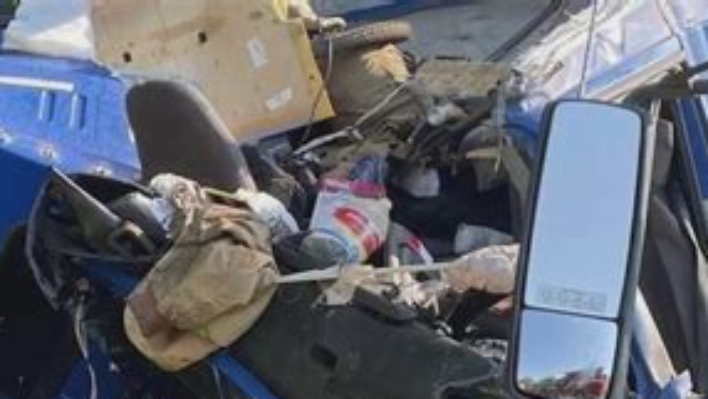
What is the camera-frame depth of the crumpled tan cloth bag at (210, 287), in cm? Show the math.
Opposite edges: (261, 223), (149, 360)
Real size parallel to the image plane ≈ 33.3 cm
Size in pixels = sqrt((261 - 149)^2 + (360 - 223)^2) = 177 px
Focal length ≈ 1470 px
Depth = focal length * real size / size in pixels = 1470 * 33.3 / 177 = 276.6 cm
